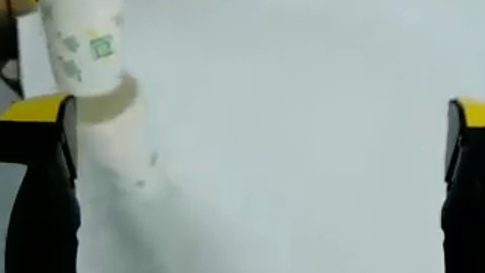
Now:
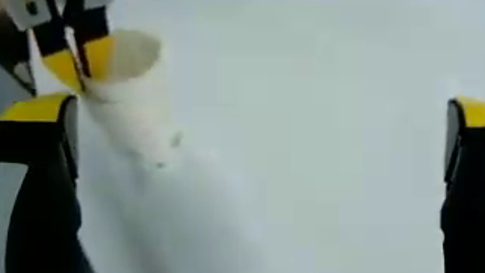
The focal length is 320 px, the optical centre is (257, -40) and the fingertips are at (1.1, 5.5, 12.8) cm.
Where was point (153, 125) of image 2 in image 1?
[134, 141]
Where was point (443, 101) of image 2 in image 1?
[443, 102]
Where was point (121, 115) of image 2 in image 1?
[99, 134]
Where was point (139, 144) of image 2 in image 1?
[117, 163]
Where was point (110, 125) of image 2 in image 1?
[89, 142]
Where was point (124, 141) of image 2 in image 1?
[102, 158]
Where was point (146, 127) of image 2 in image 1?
[124, 148]
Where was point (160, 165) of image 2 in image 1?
[140, 183]
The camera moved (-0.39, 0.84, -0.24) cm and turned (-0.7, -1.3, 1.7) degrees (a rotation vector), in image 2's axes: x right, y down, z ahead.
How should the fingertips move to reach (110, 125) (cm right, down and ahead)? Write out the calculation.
Same point in image 1: (89, 142)
Lens distortion: noticeable, but triangulation still works here
With the camera's turn undone = (89, 142) rotated by (0.7, 1.3, -1.7) degrees = (105, 140)
Shift in y = 140 - 125 = 15 px
Pixels from centre = 140 - (-40) = 180 px
Depth = (focal length · move down - pixels from centre · move ahead) / shift = (320 · 0.84 - 180 · (-0.24)) / 15 = (268.8 - (-43.2)) / 15 = 312 / 15 = 20.8 cm
Right of the camera ≈ -11.6 cm
Down from the camera ≈ 13.0 cm
Offset = (right, down, depth) - fingertips = (-11.6, 13.0, 20.8) - (1.1, 5.5, 12.8) = (-12.7, 7.5, 8.0) cm
Between the fingers? no
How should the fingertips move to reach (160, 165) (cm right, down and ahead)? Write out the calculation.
Same point in image 1: (140, 183)
Lens distortion: noticeable, but triangulation still works here
With the camera's turn undone = (140, 183) rotated by (0.7, 1.3, -1.7) degrees = (156, 179)
Shift in y = 179 - 165 = 14 px
Pixels from centre = 179 - (-40) = 219 px
Depth = (focal length · move down - pixels from centre · move ahead) / shift = (320 · 0.84 - 219 · (-0.24)) / 14 = (268.8 - (-52.56)) / 14 = 321.36 / 14 = 23.0 cm
Right of the camera ≈ -8.6 cm
Down from the camera ≈ 18.0 cm
Offset = (right, down, depth) - fingertips = (-8.6, 18.0, 23.0) - (1.1, 5.5, 12.8) = (-9.7, 12.5, 10.2) cm
Between the fingers? no
